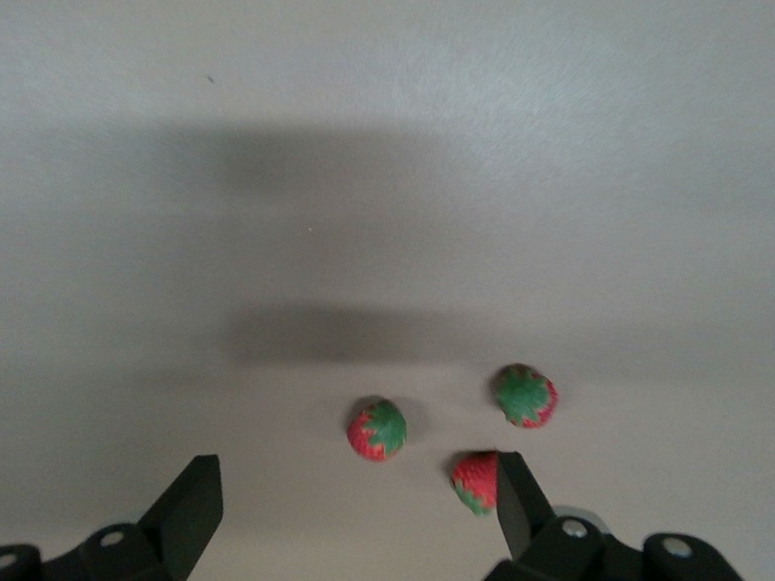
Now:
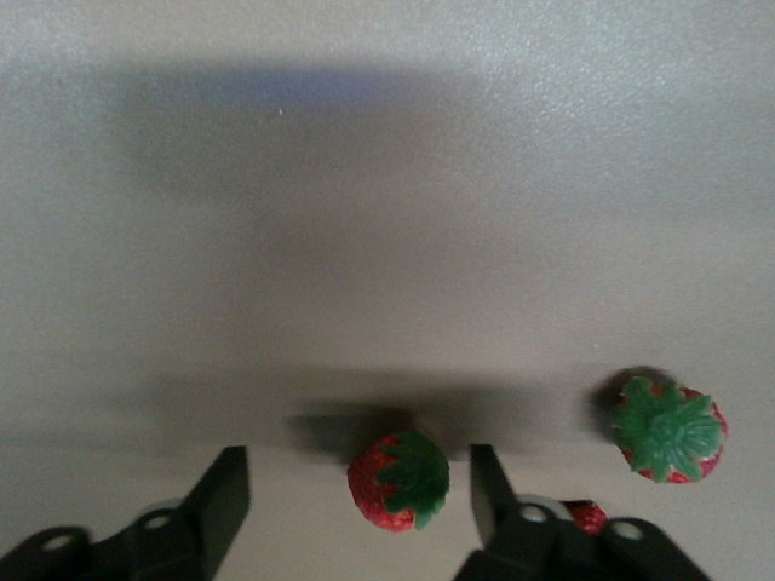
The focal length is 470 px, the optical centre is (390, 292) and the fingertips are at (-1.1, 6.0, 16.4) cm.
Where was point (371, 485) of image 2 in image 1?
[359, 434]
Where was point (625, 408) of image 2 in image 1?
[503, 386]
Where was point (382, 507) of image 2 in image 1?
[366, 446]
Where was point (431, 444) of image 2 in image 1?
[392, 409]
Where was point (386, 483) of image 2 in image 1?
[368, 431]
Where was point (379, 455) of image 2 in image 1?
[361, 413]
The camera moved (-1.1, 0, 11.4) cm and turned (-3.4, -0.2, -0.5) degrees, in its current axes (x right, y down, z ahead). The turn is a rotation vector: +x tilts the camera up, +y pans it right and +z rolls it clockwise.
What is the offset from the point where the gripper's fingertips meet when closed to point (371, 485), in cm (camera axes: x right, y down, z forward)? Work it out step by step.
In image 1: (359, 434)
Lens distortion: small
With the camera's turn undone = (359, 434) rotated by (3.4, 0.2, 0.5) degrees = (360, 404)
Parallax in y = 404 - 485 = -81 px
Pixels from centre = 404 - 292 = 112 px
Depth = (focal length · move down - pixels from centre · move ahead) / parallax = (470 · 0 - 112 · 11.4) / (-81) = (0 - 1276.8) / (-81) = -1276.8 / (-81) = 15.8 cm
Right of the camera = (x - centre x) · depth / focal length = (371 - 390) · 15.8 / 470 = -0.6 cm
Down from the camera = (y - centre y) · depth / focal length = (485 - 292) · 15.8 / 470 = 6.5 cm
Offset = (right, down, depth) - fingertips = (-0.6, 6.5, 15.8) - (-1.1, 6.0, 16.4) = (0.5, 0.5, -0.6) cm
Between the fingers? yes
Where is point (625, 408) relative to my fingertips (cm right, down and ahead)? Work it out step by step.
In image 1: (503, 386)
Lens distortion: small
With the camera's turn undone = (503, 386) rotated by (3.4, 0.2, 0.5) degrees = (503, 358)
Parallax in x = 503 - 625 = -122 px
Pixels from centre = 503 - 390 = 113 px
Depth = (focal length · move right - pixels from centre · move ahead) / parallax = (470 · (-1.1) - 113 · 11.4) / (-122) = (-517 - 1288.2) / (-122) = -1805.2 / (-122) = 14.8 cm
Right of the camera = (x - centre x) · depth / focal length = (625 - 390) · 14.8 / 470 = 7.4 cm
Down from the camera = (y - centre y) · depth / focal length = (408 - 292) · 14.8 / 470 = 3.7 cm
Offset = (right, down, depth) - fingertips = (7.4, 3.7, 14.8) - (-1.1, 6.0, 16.4) = (8.5, -2.3, -1.6) cm
Between the fingers? no
